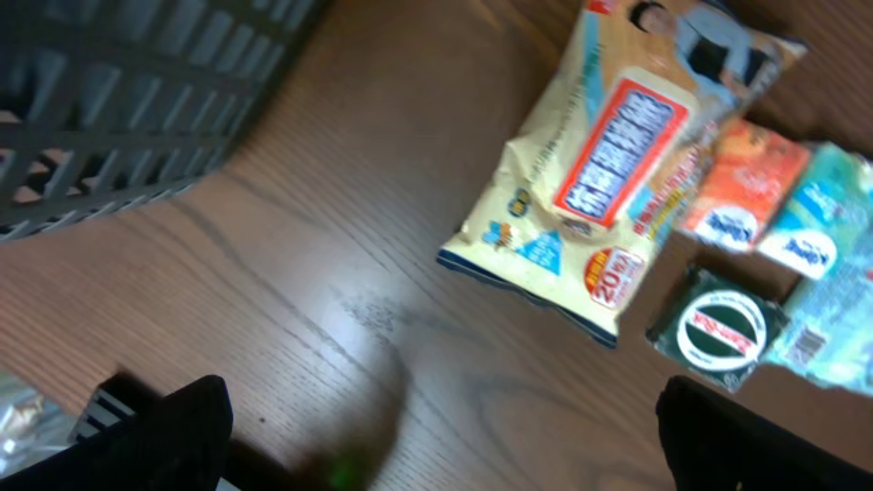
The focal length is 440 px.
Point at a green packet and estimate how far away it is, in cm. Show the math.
Location: (716, 329)
Edges: (676, 299), (762, 356)
Apparent span = √((762 − 676)² + (356 − 299)²) = 103 px
True span ≈ 6.4 cm
Depth = focal length × true span / apparent span = 440 × 6.4 / 103 = 27.3 cm
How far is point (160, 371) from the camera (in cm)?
36.1
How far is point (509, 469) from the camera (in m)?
0.347
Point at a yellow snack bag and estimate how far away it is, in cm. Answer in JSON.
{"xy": [664, 68], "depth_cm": 23.9}
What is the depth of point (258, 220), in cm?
33.0
